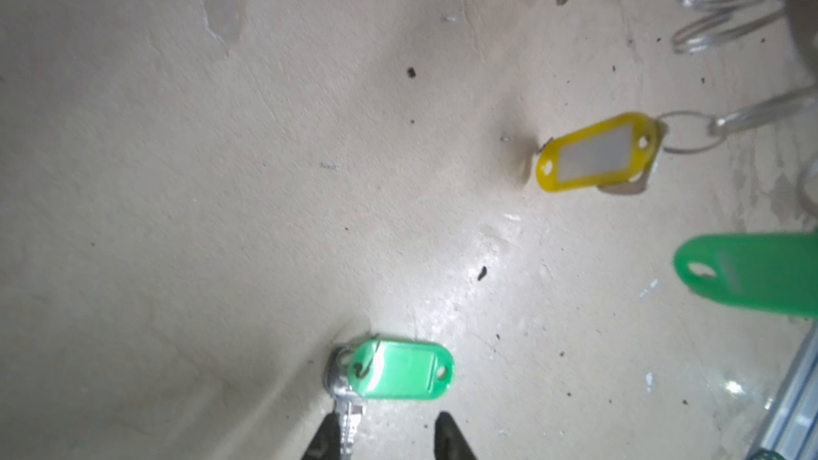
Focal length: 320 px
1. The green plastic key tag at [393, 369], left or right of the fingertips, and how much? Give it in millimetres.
To be in line with the green plastic key tag at [393, 369], the fingertips should slide 4 mm right.
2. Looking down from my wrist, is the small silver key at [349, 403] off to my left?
Yes.
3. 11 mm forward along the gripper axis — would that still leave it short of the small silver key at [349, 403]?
Yes.
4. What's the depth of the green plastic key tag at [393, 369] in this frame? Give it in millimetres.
Seen from the camera, the green plastic key tag at [393, 369] lies at a depth of 127 mm.
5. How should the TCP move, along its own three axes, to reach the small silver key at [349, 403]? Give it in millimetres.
The TCP reaches the small silver key at [349, 403] after a tool-frame translation of 14 mm left, 23 mm down and 27 mm forward.
